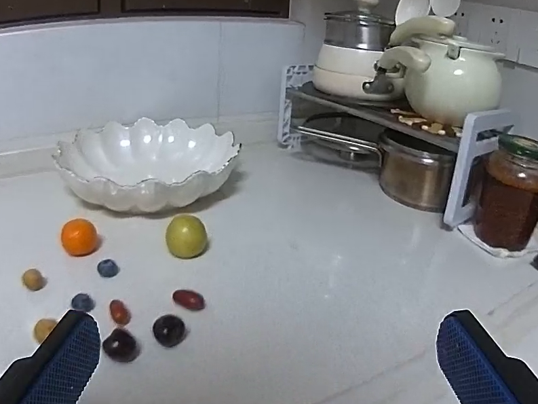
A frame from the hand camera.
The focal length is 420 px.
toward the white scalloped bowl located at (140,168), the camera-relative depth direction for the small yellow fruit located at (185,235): farther
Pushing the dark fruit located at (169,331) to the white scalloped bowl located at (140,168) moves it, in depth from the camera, farther
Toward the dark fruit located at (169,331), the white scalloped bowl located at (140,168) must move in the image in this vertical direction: down.
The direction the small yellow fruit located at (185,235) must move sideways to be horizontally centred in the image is right.
